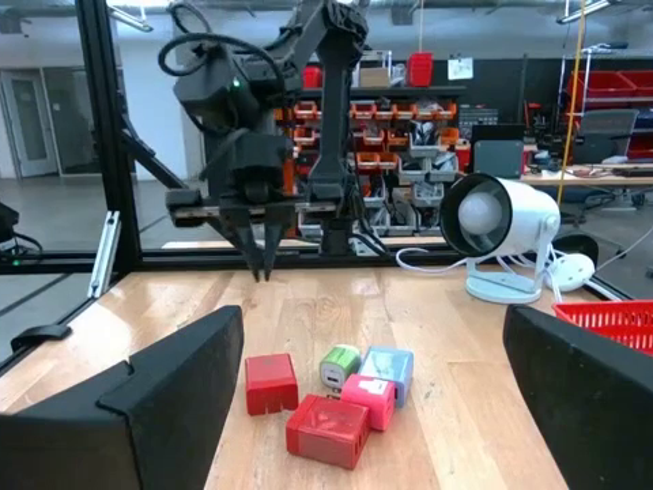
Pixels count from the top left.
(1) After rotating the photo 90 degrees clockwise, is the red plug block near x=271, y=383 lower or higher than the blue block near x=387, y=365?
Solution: Higher.
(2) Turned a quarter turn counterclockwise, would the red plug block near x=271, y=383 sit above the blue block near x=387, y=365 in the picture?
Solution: No.
